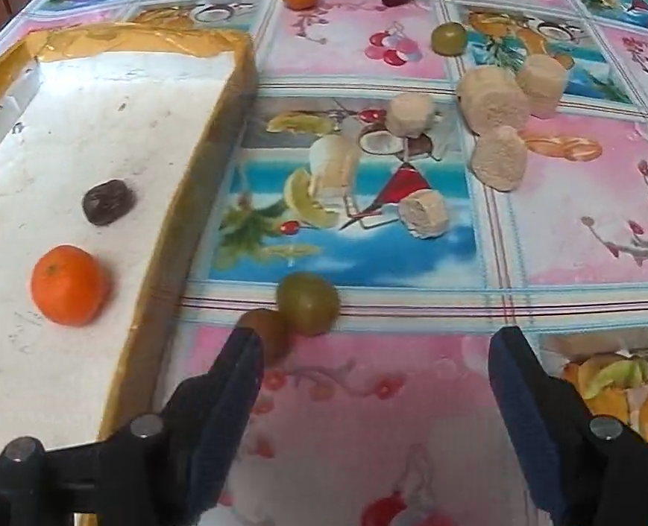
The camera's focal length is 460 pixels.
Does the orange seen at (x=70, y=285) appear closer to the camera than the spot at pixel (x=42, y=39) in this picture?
Yes

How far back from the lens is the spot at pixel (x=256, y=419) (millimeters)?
The spot at pixel (x=256, y=419) sits about 167 millimeters away.

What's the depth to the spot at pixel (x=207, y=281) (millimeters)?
The spot at pixel (x=207, y=281) sits about 200 millimeters away.

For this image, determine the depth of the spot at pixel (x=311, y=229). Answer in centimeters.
Estimated at 21.3 centimeters.

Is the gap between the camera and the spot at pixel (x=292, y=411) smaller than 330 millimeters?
Yes

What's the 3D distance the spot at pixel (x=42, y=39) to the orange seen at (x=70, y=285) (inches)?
That's roughly 7.9 inches.

